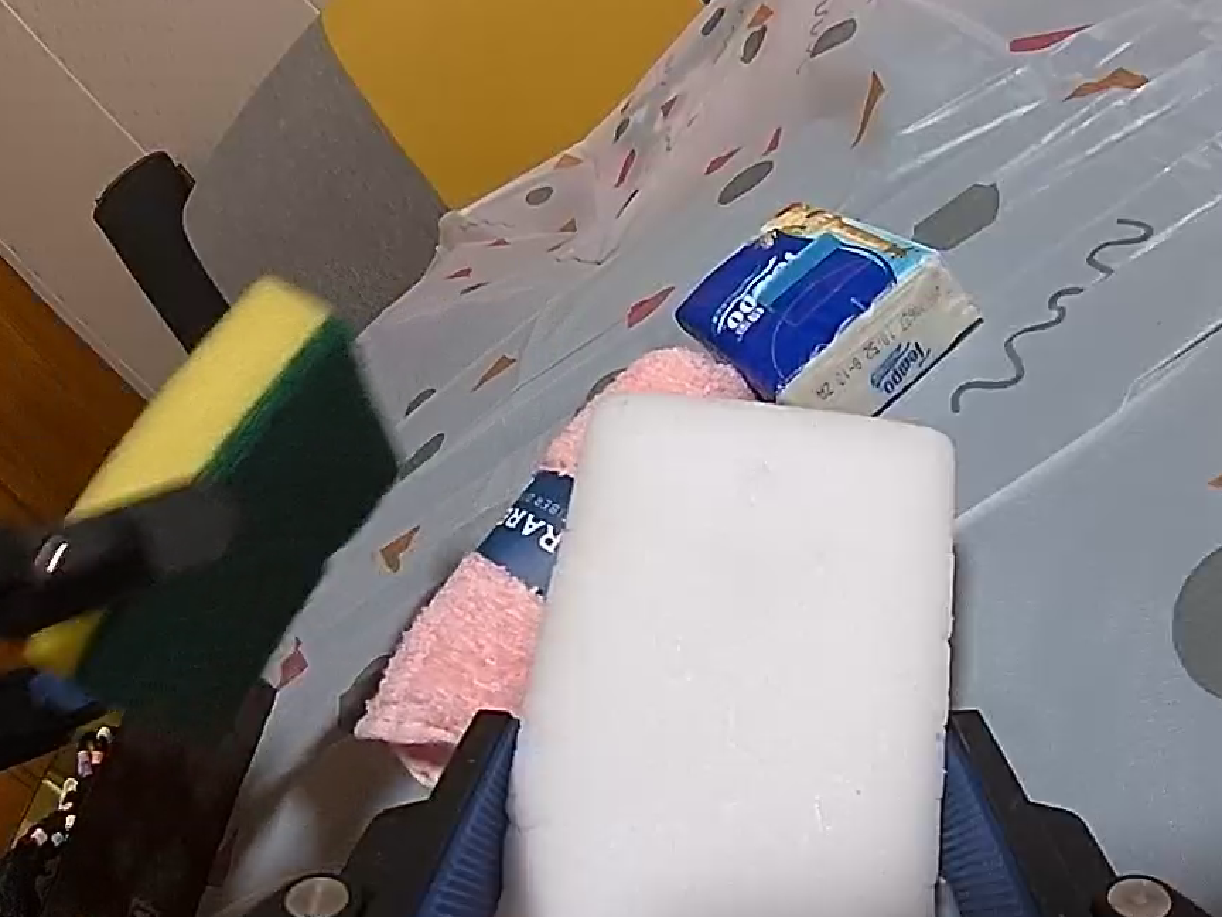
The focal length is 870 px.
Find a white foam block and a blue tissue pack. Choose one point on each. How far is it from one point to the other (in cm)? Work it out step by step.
White foam block: pixel (734, 743), depth ≈ 10.7 cm
Blue tissue pack: pixel (829, 329), depth ≈ 19.5 cm
Gap in the image plane ≈ 7.3 cm
Depth gap = 19.5 − 10.7 = 8.8 cm
Distance = √(gap in the image plane² + depth gap²) = √(7.3² + 8.8²) = 11.4 cm
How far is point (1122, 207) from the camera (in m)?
0.192
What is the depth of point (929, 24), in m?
0.338
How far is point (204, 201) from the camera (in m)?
1.007
